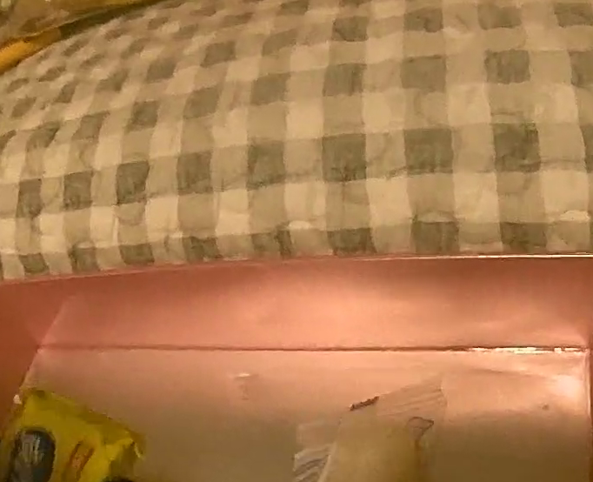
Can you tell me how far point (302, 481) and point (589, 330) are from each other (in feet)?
0.34

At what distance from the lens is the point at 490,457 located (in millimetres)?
185

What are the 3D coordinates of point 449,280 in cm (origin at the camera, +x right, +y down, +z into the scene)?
(4.8, 1.2, 20.1)

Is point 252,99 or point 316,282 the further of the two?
point 252,99

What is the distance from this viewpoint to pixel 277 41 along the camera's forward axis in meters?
0.28

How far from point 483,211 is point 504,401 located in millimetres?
65

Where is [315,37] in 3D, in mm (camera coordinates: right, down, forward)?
(6, -89, 274)

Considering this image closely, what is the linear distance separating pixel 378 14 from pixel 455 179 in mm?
98

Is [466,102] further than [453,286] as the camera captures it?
Yes

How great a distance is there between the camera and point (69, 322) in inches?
10.60

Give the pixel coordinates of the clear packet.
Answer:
(376, 480)

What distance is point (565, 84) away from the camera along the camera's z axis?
21.4cm

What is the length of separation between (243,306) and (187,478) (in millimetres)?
65

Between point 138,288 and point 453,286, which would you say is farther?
point 138,288

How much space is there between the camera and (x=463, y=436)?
0.636ft

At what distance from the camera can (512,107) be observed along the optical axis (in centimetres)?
21.7

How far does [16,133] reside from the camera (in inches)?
12.42

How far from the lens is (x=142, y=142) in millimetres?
274
